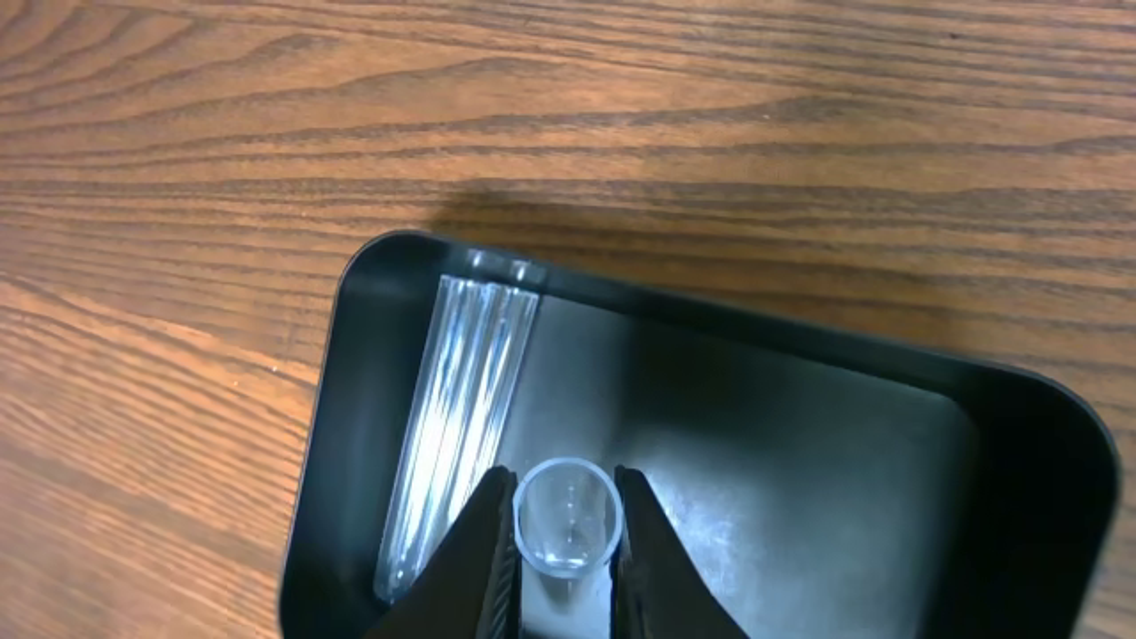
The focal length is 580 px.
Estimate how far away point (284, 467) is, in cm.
22.2
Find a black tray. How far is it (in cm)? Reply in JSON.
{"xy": [1048, 465], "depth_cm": 13.1}
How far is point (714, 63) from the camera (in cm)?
17.9
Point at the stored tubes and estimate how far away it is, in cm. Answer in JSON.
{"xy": [465, 409], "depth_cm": 19.4}
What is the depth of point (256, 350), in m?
0.23
